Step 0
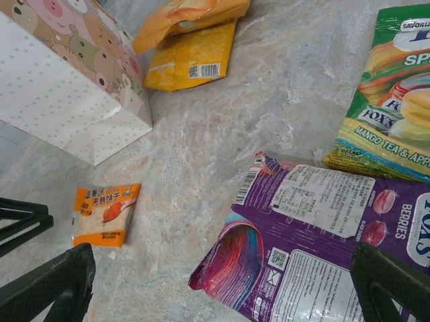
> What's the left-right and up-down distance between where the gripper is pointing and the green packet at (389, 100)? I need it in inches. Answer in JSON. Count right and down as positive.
{"right_in": 4.8, "down_in": -1.2}
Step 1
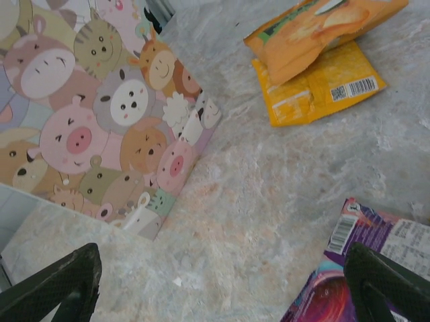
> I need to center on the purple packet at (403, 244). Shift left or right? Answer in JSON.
{"answer": "right"}
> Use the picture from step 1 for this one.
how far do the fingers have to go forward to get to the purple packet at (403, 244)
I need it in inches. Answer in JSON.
{"answer_in": 2.9}
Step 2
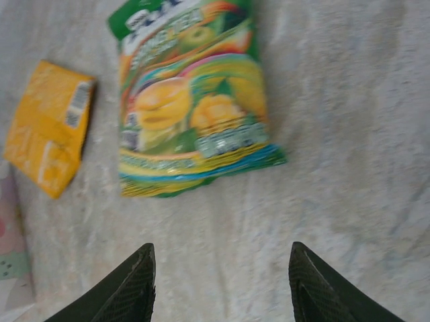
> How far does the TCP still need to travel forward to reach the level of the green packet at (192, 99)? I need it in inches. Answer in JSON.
{"answer_in": 3.1}
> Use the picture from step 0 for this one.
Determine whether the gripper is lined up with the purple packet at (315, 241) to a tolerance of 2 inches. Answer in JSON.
{"answer": false}
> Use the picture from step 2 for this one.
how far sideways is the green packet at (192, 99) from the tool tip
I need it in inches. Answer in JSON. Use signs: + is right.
{"right_in": -0.7}
